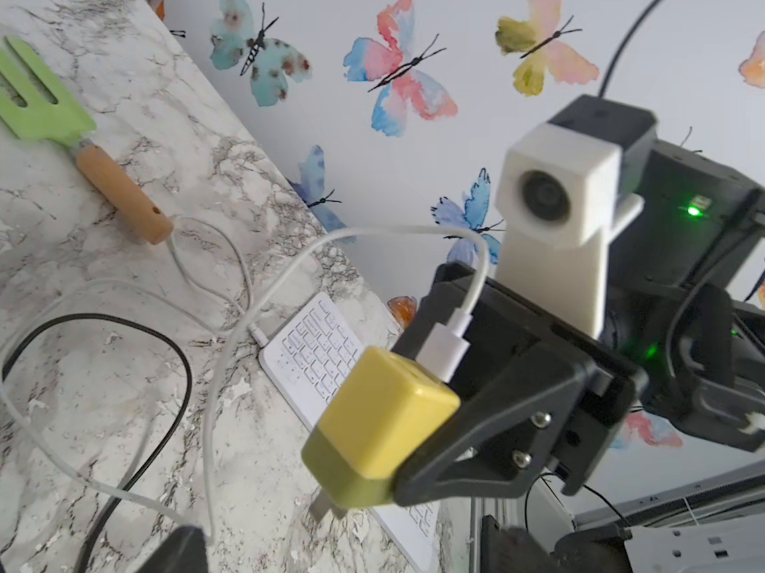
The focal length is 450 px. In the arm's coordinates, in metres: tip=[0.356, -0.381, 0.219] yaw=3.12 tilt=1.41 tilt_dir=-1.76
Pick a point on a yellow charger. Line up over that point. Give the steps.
Yellow charger: at (377, 433)
Going straight down, the gripper lands: below the picture
Offset right in the picture: about 0.020 m
Offset up in the picture: about 0.037 m
Picture right, in the arm's axes = (cos(yaw), sin(yaw)) = (cos(3.12), sin(3.12)) = (-1.000, 0.022)
Picture up, in the arm's axes = (-sin(yaw), cos(yaw)) = (-0.022, -1.000)
Move = offset right * picture right + offset up * picture up = 0.020 * (-1.000, 0.022) + 0.037 * (-0.022, -1.000) = (-0.021, -0.037) m
Target = tip + move = (0.356, -0.381) + (-0.021, -0.037) = (0.335, -0.418) m
Distance to move = sqrt((-0.021)^2 + (-0.037)^2) = 0.043 m
Lined up already (within 0.02 m)? 0.043 >= 0.02, so no
